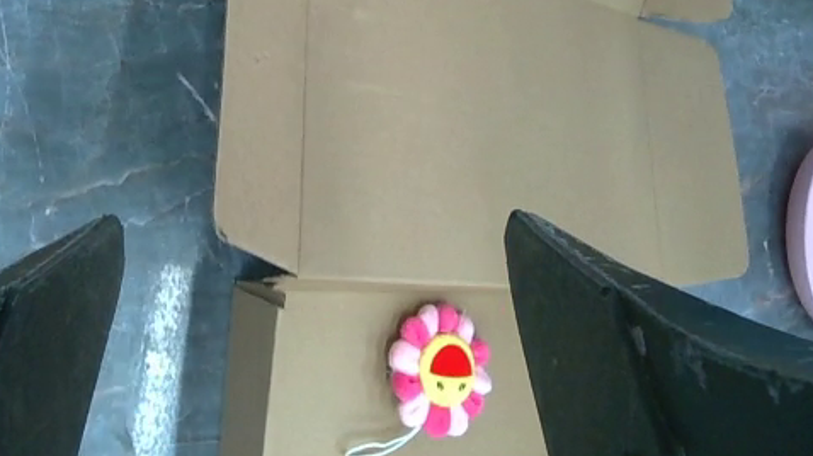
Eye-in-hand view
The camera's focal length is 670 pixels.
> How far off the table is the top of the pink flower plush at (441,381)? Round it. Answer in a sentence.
Its top is 0.02 m up.
